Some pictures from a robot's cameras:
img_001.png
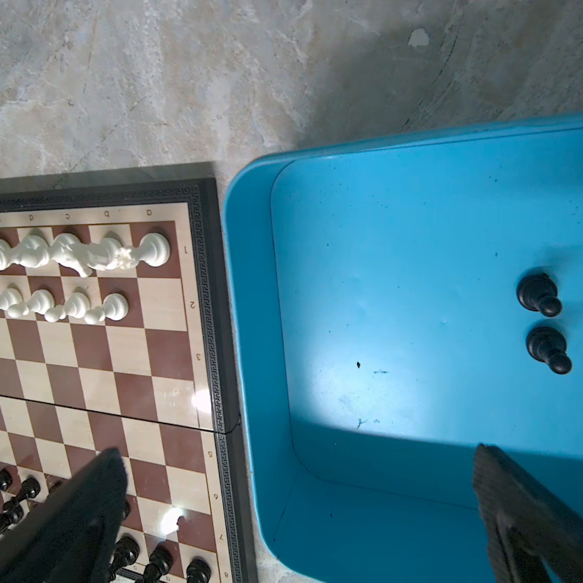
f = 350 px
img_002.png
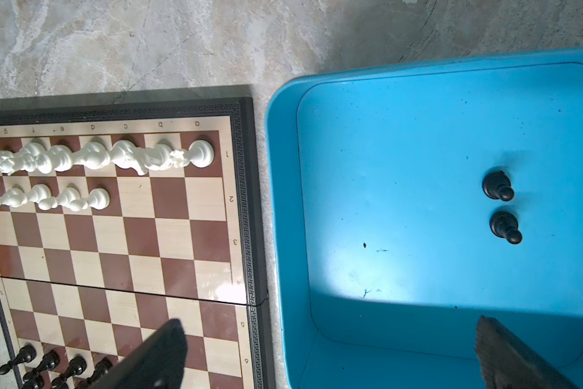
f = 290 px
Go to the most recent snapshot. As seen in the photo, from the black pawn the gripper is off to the right.
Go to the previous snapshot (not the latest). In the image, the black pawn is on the right.
